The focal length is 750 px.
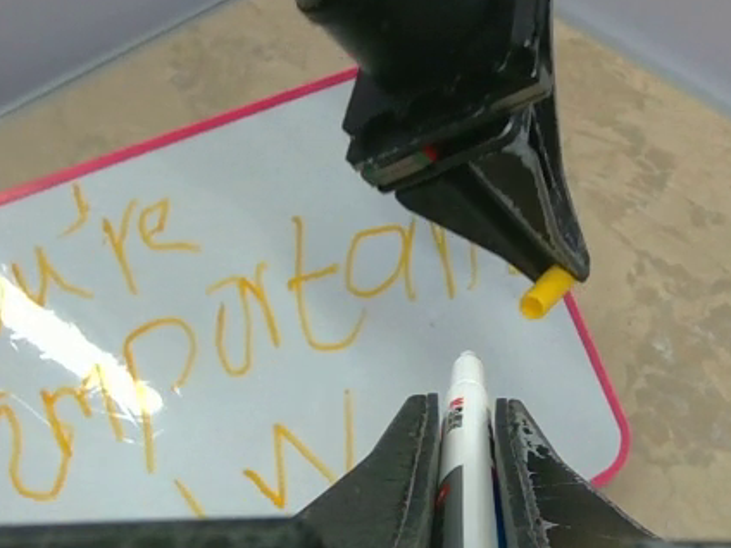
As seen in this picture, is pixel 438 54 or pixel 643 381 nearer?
pixel 438 54

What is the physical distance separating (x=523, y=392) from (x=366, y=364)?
3.69 inches

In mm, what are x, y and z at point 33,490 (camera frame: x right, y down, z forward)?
(-157, 104, 383)

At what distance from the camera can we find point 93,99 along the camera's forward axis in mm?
700

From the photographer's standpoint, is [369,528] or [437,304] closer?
[369,528]

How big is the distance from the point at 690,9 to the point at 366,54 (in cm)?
51.2

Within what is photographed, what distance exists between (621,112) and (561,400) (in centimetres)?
33.2

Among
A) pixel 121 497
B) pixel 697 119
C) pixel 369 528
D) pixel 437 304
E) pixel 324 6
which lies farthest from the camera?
pixel 697 119

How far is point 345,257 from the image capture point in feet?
1.37

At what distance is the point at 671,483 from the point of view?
17.89 inches

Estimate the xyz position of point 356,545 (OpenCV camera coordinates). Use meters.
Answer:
(-0.001, 0.027, 0.075)

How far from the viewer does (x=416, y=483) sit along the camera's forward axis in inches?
3.82

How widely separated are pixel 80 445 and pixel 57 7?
1.610 feet

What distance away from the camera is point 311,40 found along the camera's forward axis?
0.73m

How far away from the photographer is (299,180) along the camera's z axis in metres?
0.42

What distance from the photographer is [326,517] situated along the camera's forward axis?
0.09 metres

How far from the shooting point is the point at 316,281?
1.358 ft

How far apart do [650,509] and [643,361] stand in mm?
107

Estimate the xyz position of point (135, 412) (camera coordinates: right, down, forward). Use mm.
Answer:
(-113, 69, 393)

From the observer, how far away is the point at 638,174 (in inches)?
23.83

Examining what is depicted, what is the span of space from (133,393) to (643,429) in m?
0.31

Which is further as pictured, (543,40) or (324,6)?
(543,40)

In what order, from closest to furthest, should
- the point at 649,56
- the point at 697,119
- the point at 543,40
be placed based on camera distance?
1. the point at 543,40
2. the point at 697,119
3. the point at 649,56
